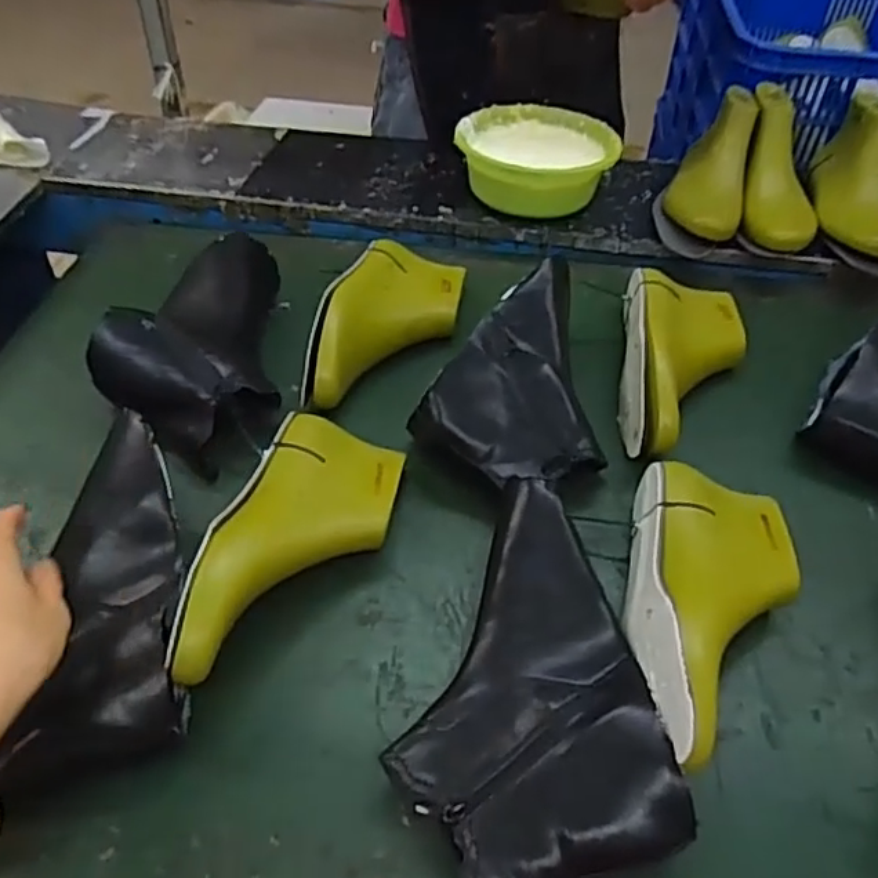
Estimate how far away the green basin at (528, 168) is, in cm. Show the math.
Edges: (453, 144), (622, 144)
Real size: about 20.8 cm
Size in pixels = 622 - 453 = 169 px
Focal length: about 780 px
Depth = focal length * real size / size in pixels = 780 * 20.8 / 169 = 96.0 cm
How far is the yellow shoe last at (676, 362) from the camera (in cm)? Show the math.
Edges: (660, 270), (650, 458)
Real size: about 17.7 cm
Size in pixels = sqrt((660 - 650)^2 + (458 - 270)^2) = 188 px
Depth = focal length * real size / size in pixels = 780 * 17.7 / 188 = 73.4 cm
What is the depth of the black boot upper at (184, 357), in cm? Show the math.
Edges: (213, 241), (213, 481)
Real size: about 22.9 cm
Size in pixels = 481 - 241 = 240 px
Depth = focal length * real size / size in pixels = 780 * 22.9 / 240 = 74.4 cm
